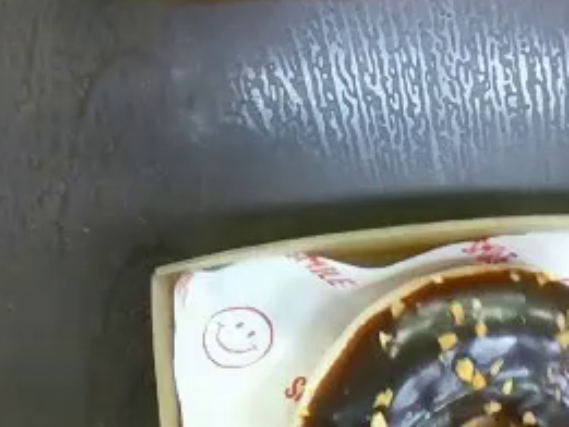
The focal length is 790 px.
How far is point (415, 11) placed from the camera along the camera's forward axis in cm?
19.5

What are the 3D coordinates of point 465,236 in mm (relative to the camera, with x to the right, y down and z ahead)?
(44, 5, 189)

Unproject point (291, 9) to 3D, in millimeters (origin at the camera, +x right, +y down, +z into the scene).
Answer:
(2, -51, 193)

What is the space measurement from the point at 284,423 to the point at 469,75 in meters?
0.103

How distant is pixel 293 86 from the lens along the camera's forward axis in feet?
0.646

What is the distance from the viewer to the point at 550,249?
197 millimetres

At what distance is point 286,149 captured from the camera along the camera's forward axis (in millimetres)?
200

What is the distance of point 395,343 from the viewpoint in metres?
0.177

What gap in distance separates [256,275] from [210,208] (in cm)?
2.3

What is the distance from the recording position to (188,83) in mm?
195

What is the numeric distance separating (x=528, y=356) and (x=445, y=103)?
67mm

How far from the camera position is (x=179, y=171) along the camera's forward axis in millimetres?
200

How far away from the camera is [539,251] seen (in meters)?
0.197

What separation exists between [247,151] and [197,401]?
65 millimetres

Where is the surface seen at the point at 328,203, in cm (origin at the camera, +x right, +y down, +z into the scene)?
(1.1, -0.3, 20.3)

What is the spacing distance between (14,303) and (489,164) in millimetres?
132

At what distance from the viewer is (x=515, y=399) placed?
17.9 centimetres
